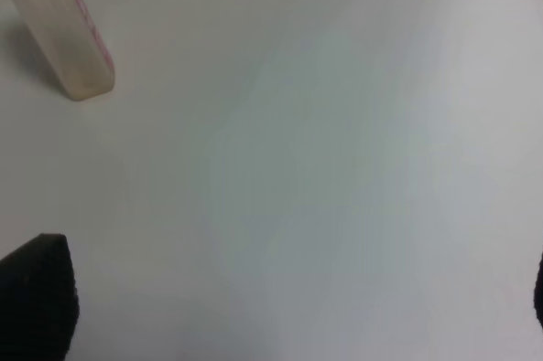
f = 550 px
To center the bottle at 62,23 on the gripper's axis, what sideways and vertical motion is required? A rough figure will do.
Roughly 16 cm to the left and 1 cm up.
how far do I still have to push forward to be even with the bottle at 62,23
A rough figure will do.
That'd be 28 cm.
